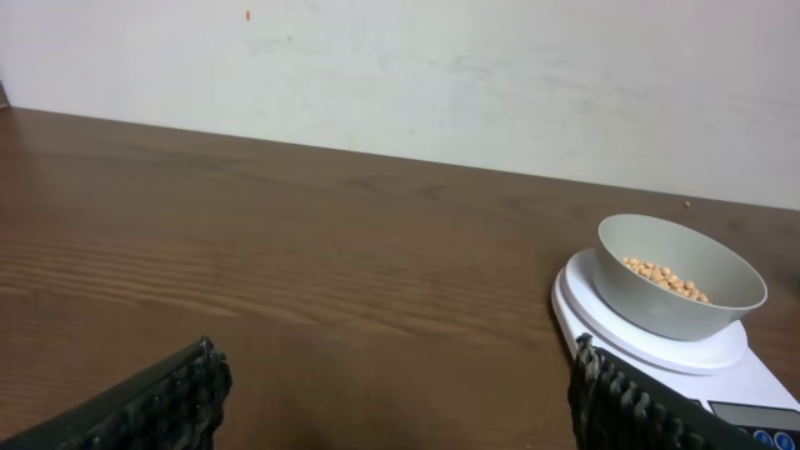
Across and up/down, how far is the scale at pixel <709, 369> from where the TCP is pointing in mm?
right: 222 millimeters, then down: 150 millimeters

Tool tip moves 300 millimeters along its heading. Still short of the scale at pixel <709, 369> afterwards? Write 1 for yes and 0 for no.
0

